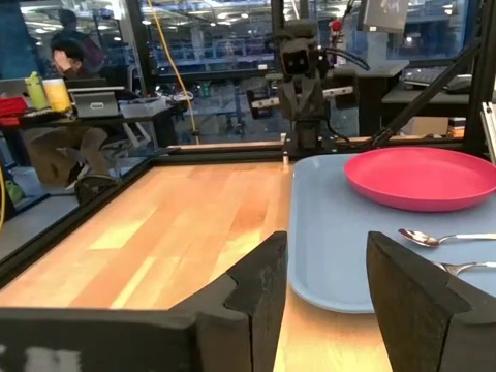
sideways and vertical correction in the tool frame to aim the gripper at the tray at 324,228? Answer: 0.030m right and 0.155m down.
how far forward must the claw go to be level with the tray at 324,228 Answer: 0.323m.
